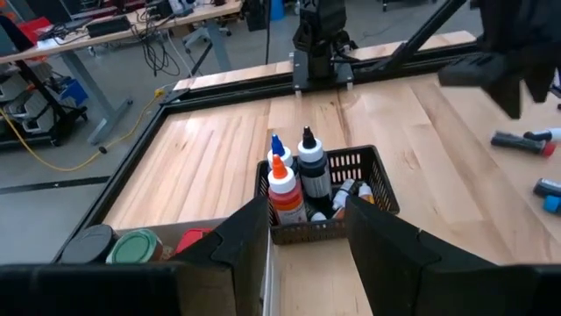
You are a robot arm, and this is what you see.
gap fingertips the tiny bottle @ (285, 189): 17.7cm
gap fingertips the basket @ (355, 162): 27.0cm
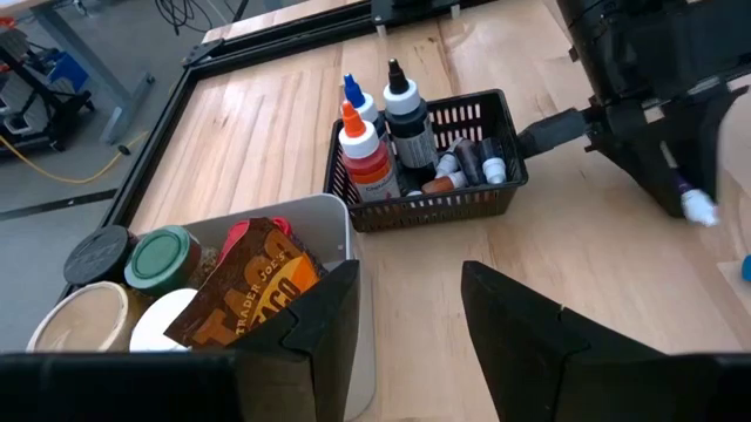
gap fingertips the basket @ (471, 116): 26.2cm
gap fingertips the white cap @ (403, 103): 20.1cm
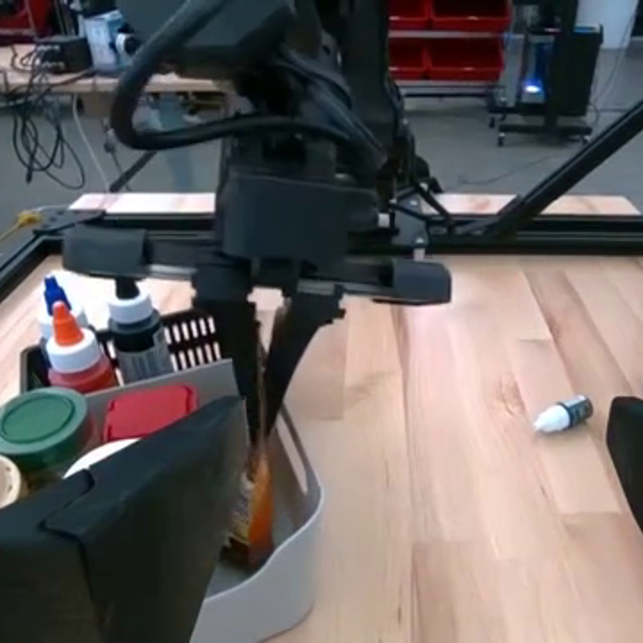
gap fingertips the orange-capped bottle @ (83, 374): 29.5cm
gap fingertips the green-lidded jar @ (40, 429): 22.3cm
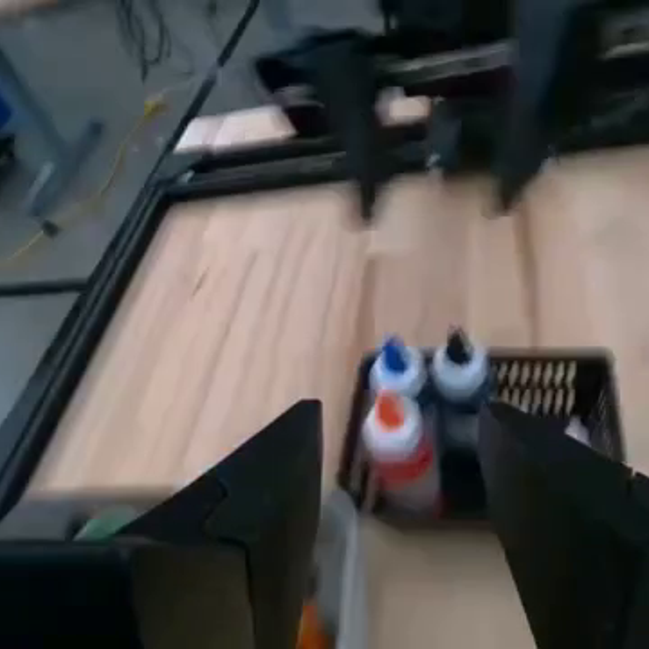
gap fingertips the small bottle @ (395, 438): 19.5cm
